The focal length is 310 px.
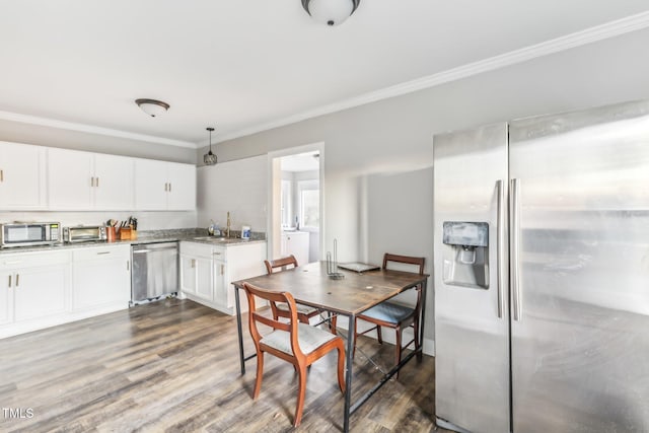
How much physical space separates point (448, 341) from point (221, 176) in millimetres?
4165

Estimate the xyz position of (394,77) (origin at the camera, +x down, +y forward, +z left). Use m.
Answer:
(-1.24, 2.76, -0.63)

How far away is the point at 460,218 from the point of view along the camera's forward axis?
185 cm

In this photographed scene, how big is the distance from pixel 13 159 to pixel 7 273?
1.30 metres

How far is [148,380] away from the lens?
243cm

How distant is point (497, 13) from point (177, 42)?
2.11 metres

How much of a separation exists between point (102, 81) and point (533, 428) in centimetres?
411

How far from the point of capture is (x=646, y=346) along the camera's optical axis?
55.6 inches

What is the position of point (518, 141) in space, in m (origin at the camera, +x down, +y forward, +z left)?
(-0.41, 1.68, -1.05)

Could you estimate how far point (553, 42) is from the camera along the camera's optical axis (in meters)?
2.19

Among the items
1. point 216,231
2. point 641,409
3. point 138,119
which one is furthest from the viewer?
point 216,231

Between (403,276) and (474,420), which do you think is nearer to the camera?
(474,420)

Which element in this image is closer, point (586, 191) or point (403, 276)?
point (586, 191)

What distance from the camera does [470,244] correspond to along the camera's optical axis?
6.11 feet

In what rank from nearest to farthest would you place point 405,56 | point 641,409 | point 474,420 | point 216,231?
point 641,409
point 474,420
point 405,56
point 216,231

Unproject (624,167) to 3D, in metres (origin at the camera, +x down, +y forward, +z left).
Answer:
(-0.23, 1.43, -1.39)

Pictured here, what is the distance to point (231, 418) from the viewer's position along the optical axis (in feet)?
6.57

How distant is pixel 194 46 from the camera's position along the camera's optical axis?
2.23 metres

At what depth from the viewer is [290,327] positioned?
74.5 inches

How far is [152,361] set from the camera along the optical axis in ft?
9.00

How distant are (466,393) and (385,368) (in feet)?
2.81

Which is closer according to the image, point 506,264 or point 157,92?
point 506,264

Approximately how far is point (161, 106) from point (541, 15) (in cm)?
341
